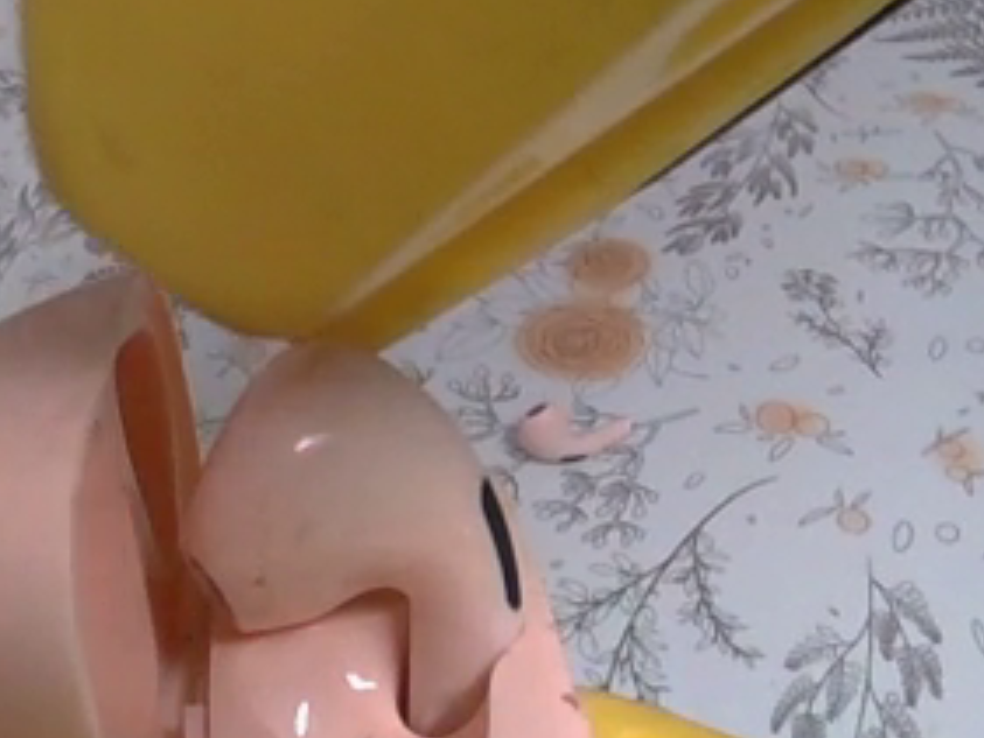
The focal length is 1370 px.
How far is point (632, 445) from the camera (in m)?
0.383
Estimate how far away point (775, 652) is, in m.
0.321
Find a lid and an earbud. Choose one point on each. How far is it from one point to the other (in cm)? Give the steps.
Lid: pixel (12, 589), depth ≈ 5.7 cm
Earbud: pixel (344, 491), depth ≈ 7.1 cm
Offset in the image plane ≈ 1.4 cm
Depth offset = 7.1 - 5.7 = 1.4 cm
Distance = √(offset in the image plane² + depth offset²) = √(1.4² + 1.4²) = 2.0 cm
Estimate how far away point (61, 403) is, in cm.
6.7
